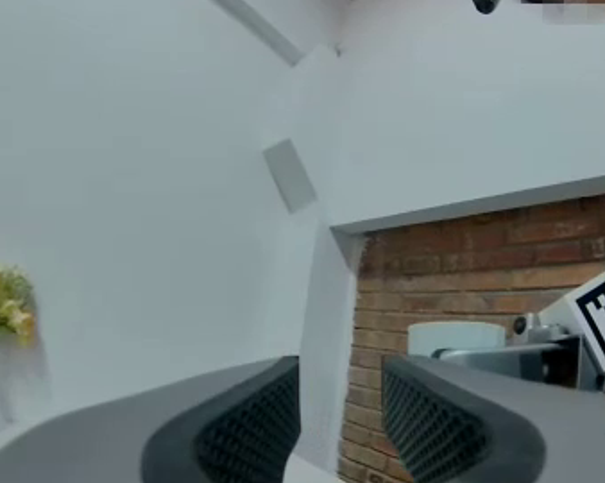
[INFO] pixel <367, 473>-pixel <258, 79> closer to camera: pixel <367, 473>
[INFO] pixel <183, 177> depth estimate: 28.0 inches
[INFO] pixel <457, 20> range from camera: 28.1 inches
[INFO] estimated 3D distance, pixel <367, 473> to pixel <258, 79>: 53.4 inches
